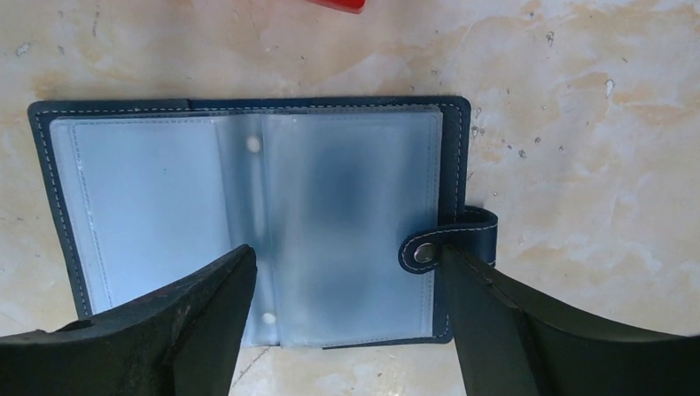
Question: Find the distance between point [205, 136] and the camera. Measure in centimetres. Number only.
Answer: 14.3

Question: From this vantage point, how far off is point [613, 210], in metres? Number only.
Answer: 0.152

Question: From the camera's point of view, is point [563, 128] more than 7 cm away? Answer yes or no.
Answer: yes

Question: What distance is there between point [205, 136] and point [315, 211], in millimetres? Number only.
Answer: 49

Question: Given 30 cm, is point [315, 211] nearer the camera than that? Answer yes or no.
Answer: yes

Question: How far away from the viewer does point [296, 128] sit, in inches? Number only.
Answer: 5.6

